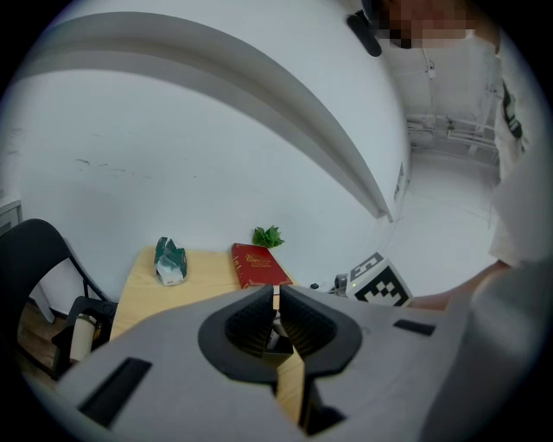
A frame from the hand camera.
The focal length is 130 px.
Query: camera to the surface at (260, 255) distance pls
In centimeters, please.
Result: roughly 57.6 cm
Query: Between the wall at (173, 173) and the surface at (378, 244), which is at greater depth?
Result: the surface at (378, 244)
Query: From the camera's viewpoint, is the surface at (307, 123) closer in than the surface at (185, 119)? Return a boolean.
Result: false
